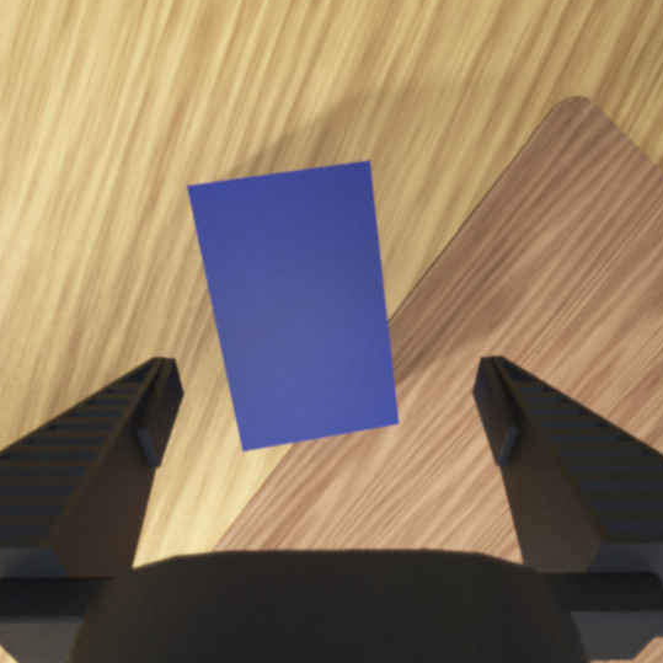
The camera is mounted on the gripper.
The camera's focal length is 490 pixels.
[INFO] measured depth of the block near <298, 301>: 15 centimetres
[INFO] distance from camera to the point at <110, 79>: 16 centimetres
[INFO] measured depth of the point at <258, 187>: 14 centimetres
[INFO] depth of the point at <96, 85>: 16 centimetres
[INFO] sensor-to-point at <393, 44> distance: 16 centimetres
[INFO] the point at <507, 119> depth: 18 centimetres
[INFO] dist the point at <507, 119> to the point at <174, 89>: 12 centimetres
